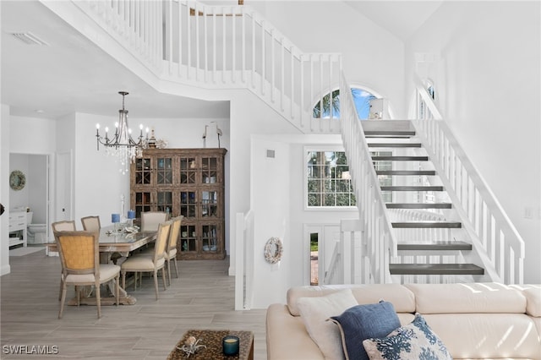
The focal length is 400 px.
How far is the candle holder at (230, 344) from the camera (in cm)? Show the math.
Edge pixels: (230, 335), (230, 356)
Real span ≈ 11.5 cm
Span in pixels = 356 − 335 = 21 px
Depth = focal length × real span / span in pixels = 400 × 11.5 / 21 = 219.0 cm
